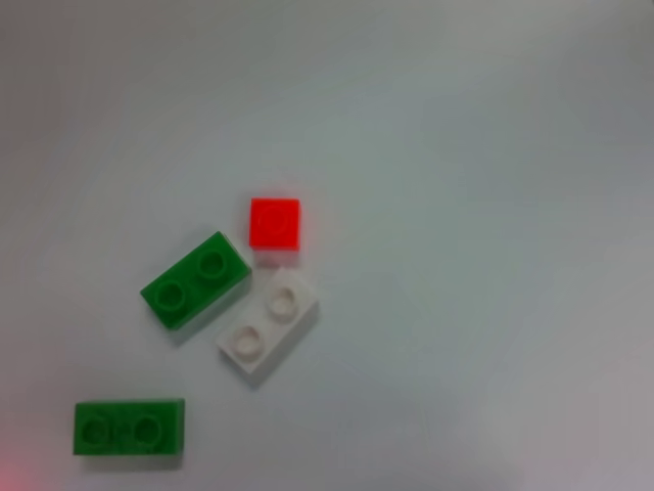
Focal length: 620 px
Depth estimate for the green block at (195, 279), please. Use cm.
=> 19.3 cm
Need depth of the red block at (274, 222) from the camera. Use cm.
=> 19.5 cm
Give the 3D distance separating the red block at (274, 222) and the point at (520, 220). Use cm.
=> 7.9 cm
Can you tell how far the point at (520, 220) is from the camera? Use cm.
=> 20.1 cm
